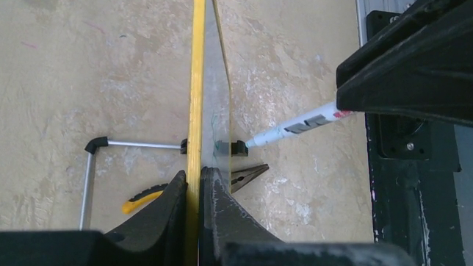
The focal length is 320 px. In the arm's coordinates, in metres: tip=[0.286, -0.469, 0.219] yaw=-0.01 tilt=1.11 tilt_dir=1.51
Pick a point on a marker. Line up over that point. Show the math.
Marker: pixel (327, 114)
Spot straight below the gripper: (185, 192)
Error right in the picture ≈ 0.065 m
Error up in the picture ≈ 0.033 m
Picture right, in the arm's axes = (cos(yaw), sin(yaw)) = (cos(-0.01), sin(-0.01)) = (1.000, -0.010)
Picture up, in the arm's axes = (-sin(yaw), cos(yaw)) = (0.010, 1.000)
Move = error right × picture right + error up × picture up = 0.065 × (1.000, -0.010) + 0.033 × (0.010, 1.000) = (0.065, 0.032) m
Goal = tip + move = (0.286, -0.469) + (0.065, 0.032) = (0.351, -0.437) m
Distance to move = √(0.065² + 0.032²) = 0.072 m
Lined up to begin with (within 0.02 m)? 0.072 ≥ 0.02, so no
